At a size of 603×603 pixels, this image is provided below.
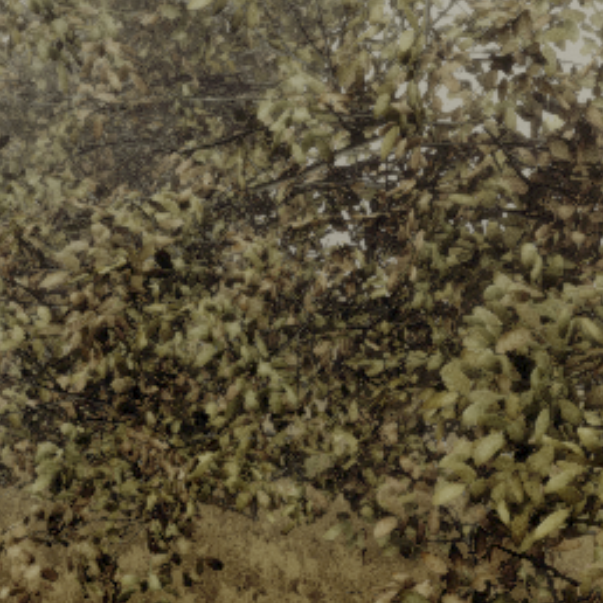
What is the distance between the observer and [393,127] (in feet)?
9.94

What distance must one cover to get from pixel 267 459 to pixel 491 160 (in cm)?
205

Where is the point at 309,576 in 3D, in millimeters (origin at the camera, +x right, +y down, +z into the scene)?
(61, 2131, 5459)

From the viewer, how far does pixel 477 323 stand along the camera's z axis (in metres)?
3.49

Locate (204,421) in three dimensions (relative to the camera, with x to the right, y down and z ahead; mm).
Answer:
(-508, 658, 3909)

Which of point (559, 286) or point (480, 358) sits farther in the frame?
point (559, 286)

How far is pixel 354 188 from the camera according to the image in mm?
4314

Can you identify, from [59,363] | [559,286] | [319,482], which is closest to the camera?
[559,286]

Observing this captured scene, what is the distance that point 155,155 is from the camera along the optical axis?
19.8 ft

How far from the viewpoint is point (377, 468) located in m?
5.61

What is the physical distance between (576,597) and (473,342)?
133 cm

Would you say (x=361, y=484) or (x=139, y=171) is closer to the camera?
(x=361, y=484)

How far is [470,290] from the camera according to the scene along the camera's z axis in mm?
4132

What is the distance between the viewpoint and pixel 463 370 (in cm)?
371

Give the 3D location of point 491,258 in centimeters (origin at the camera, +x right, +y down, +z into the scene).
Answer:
(101, -19, 409)

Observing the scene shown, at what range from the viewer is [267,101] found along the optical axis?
361 centimetres

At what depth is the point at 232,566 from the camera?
5463mm

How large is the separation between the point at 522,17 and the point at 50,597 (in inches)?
184

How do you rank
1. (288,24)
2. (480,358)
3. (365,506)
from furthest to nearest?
(288,24) > (365,506) > (480,358)

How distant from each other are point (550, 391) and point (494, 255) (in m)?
1.11

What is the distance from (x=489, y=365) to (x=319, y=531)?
3.32 m

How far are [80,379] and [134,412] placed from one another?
355 mm

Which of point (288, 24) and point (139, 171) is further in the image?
point (139, 171)
